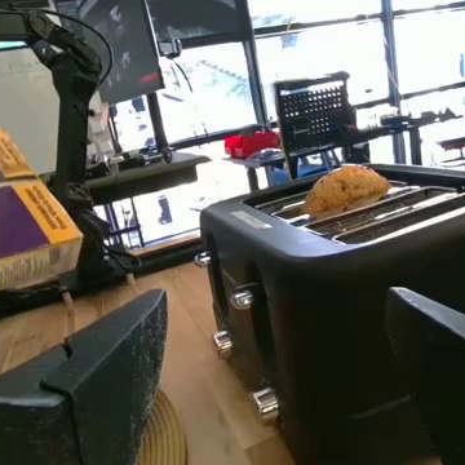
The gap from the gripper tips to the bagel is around 0.29 m.
